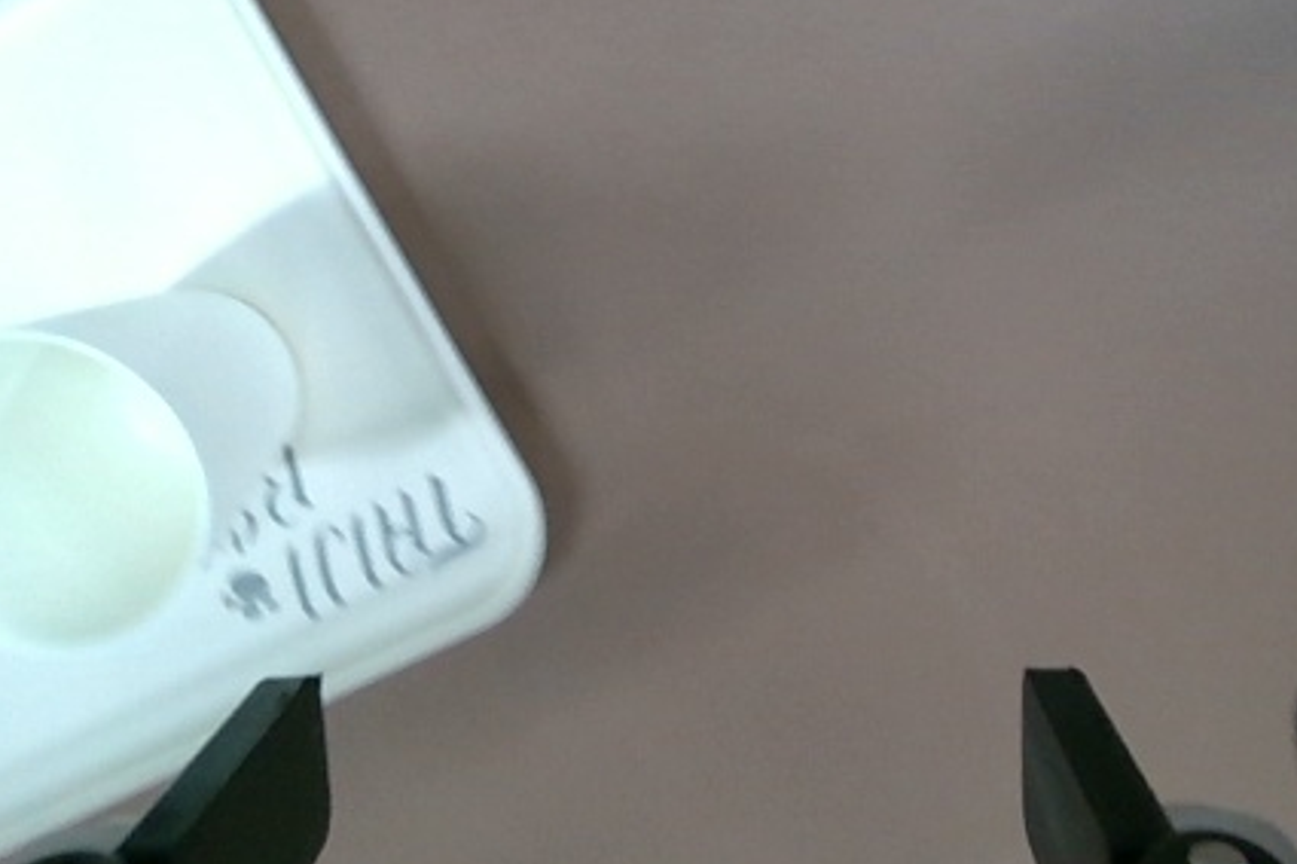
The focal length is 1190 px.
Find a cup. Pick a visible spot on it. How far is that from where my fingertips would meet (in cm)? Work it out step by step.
Where the fingertips would meet: at (673, 691), depth ≈ 16.4 cm
Cup: at (56, 468), depth ≈ 29.7 cm
Forward = object depth - fingertip depth = 29.7 - 16.4 = 13.3 cm
Right of the fingertips ≈ -16.6 cm
Down from the fingertips ≈ -0.7 cm
Distance = √(forward² + right² + down²) = √(13.3² + (-16.6)² + (-0.7)²) = 21.3 cm
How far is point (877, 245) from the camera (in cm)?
32.7
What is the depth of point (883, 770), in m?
0.360
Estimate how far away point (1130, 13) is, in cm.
31.2
